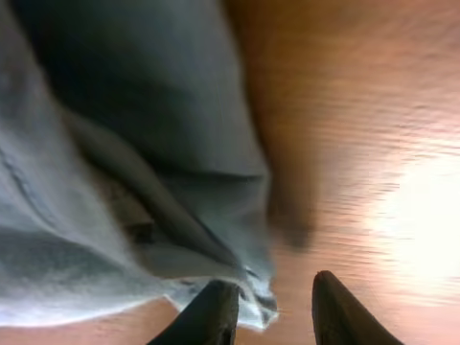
The off-center distance of the cloth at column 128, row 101 from the gripper centerline is 3.5 cm to the left.
